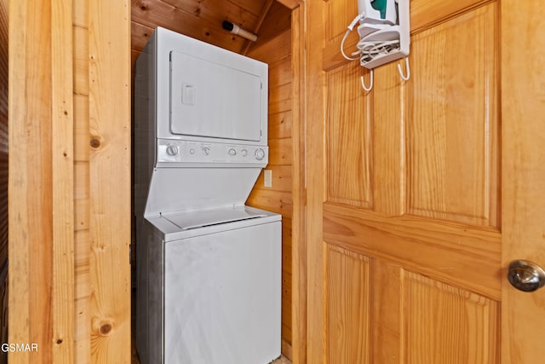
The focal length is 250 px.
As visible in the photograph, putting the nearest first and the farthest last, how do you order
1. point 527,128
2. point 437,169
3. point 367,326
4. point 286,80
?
point 527,128 < point 437,169 < point 367,326 < point 286,80

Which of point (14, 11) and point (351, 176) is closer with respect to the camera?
point (14, 11)

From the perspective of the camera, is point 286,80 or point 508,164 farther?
point 286,80

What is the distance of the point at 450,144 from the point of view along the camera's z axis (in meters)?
0.83

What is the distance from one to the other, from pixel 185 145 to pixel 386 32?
1157 millimetres

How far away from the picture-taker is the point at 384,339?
1.03 meters

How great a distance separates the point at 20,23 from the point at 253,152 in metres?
1.31

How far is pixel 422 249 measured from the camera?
0.90m

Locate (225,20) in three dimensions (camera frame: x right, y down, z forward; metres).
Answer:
(-0.38, -1.31, 2.05)

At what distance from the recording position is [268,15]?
2066mm

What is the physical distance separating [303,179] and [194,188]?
2.54 ft

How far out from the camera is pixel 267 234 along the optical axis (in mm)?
1737

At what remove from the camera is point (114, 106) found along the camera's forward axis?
82 cm

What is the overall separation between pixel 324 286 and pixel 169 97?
53.1 inches

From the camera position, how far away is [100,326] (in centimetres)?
80

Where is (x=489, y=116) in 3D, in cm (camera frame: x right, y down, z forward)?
(64, -19, 75)

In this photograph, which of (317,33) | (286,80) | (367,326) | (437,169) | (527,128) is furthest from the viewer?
(286,80)

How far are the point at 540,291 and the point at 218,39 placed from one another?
2.38m

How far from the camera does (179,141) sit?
4.90ft

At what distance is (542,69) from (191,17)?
2.09 meters

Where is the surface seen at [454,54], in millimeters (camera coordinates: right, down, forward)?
(585, -408, 812)

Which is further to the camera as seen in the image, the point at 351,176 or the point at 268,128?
the point at 268,128

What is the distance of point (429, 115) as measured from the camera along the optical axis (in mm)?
879
